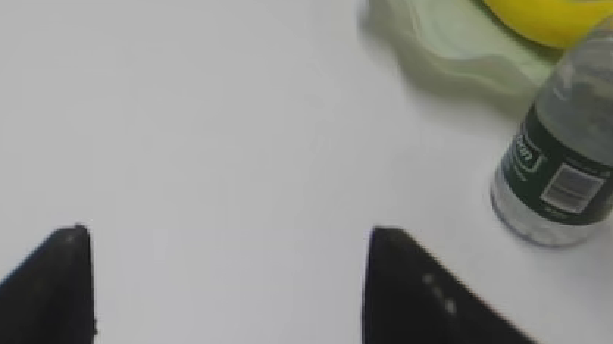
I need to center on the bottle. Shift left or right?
right
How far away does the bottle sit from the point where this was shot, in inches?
13.4
